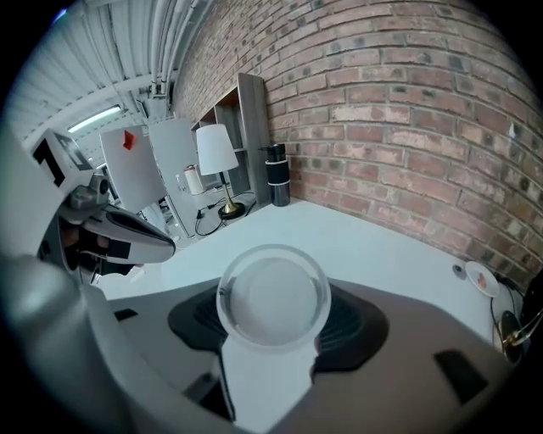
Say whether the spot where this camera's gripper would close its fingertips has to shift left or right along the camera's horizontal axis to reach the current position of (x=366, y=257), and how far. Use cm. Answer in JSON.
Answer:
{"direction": "right", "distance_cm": 23.8}

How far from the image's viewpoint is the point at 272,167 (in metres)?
0.459

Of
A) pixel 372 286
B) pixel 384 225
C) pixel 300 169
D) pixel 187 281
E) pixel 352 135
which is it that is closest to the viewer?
pixel 372 286

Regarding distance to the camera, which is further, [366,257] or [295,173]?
[295,173]

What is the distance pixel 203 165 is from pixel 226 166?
0.298ft

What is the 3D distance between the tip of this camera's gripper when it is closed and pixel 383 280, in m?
0.283

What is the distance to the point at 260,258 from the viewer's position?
0.082 metres

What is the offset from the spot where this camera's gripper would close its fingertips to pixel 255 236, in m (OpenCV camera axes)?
(-0.054, 0.013, 0.288)

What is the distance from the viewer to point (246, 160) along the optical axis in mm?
746

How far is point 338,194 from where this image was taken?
1.449ft

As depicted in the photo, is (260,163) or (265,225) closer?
(265,225)

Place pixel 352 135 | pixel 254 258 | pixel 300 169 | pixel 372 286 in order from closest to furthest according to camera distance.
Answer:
pixel 254 258 → pixel 372 286 → pixel 352 135 → pixel 300 169

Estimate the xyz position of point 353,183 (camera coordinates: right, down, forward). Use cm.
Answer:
(26.0, -10.8, 38.5)

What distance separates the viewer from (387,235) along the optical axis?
326 mm

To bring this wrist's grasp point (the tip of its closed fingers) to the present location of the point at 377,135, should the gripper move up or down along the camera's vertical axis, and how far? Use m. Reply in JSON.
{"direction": "up", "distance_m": 0.277}

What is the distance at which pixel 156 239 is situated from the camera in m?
0.112

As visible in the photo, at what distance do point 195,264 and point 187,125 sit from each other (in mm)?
1608

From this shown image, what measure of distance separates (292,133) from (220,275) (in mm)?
550

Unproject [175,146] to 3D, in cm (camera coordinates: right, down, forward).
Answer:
(-110.2, -76.8, 110.3)

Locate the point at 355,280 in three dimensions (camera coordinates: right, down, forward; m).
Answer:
(0.173, 0.138, 0.233)

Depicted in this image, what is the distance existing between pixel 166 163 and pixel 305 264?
1691 mm

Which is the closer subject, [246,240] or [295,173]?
[246,240]

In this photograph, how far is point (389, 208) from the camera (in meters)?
0.324

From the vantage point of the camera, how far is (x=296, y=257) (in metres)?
0.079

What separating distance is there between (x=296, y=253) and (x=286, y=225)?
351 millimetres

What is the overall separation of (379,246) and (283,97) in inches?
24.47

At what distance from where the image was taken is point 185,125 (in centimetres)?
109.4
